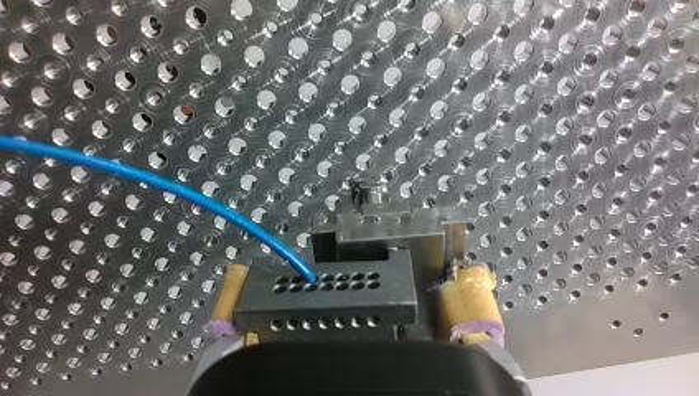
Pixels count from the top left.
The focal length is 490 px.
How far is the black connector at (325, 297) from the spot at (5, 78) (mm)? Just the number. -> 198
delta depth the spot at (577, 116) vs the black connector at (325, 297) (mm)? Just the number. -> 122
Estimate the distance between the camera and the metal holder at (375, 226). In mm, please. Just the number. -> 139
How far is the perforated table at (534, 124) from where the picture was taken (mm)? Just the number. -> 244
